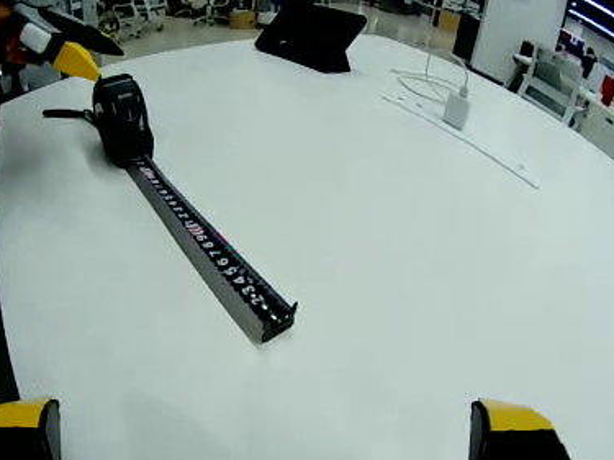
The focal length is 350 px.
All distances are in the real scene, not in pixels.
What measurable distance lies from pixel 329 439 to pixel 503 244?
261 mm

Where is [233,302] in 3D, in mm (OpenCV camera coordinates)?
(-46, 46, 214)

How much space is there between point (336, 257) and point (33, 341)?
23.1 centimetres

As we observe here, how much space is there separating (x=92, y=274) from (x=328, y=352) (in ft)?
0.581

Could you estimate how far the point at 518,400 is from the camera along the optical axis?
19.4cm

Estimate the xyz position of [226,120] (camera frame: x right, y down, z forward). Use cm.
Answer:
(-9.8, -14.0, 41.8)

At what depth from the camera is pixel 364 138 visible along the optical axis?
0.430 metres

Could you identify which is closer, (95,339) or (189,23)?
(95,339)

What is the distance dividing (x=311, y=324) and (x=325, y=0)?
5.854 m

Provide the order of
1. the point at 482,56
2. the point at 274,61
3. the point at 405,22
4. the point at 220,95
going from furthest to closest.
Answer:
the point at 405,22
the point at 482,56
the point at 274,61
the point at 220,95

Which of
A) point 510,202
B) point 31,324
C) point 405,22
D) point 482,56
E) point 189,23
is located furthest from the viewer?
point 405,22

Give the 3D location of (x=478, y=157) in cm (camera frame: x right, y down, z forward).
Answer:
(25.3, -10.5, 45.8)

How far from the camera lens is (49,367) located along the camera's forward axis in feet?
0.525

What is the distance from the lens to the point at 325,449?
16.2 cm

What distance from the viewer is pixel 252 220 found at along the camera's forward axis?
0.940 feet

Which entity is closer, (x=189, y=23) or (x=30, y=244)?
(x=30, y=244)

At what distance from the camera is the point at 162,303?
213 mm

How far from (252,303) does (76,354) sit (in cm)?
12.0

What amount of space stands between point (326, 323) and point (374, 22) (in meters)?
5.726

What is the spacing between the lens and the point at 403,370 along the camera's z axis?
0.205 meters

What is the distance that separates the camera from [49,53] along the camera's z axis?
0.727 feet

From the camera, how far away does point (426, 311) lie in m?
0.243

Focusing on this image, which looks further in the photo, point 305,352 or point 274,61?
point 274,61
